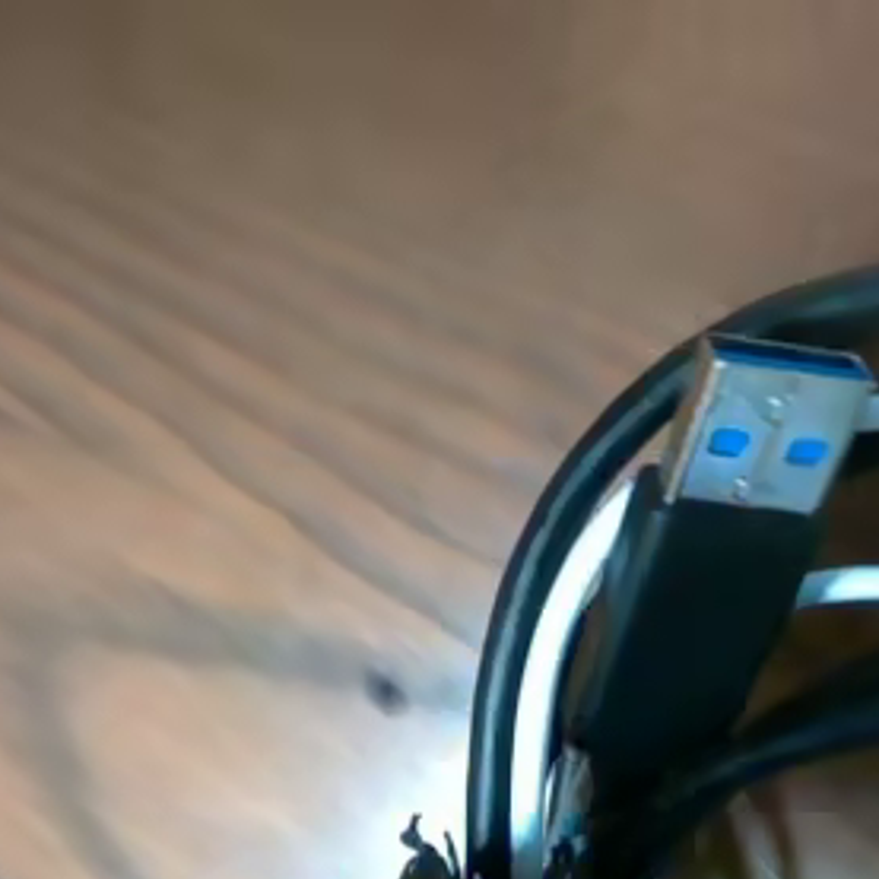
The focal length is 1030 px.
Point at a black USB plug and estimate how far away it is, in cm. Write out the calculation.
Location: (740, 477)
Edge pixels: (620, 540), (790, 601)
Size in pixels = sqrt((790 - 620)**2 + (601 - 540)**2) = 181 px
Actual size ~ 1.6 cm
Distance from the camera = focal length * actual size / size in pixels = 1030 * 1.6 / 181 = 9.1 cm
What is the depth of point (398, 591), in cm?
15.3
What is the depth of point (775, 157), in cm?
13.3
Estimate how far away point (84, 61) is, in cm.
18.0
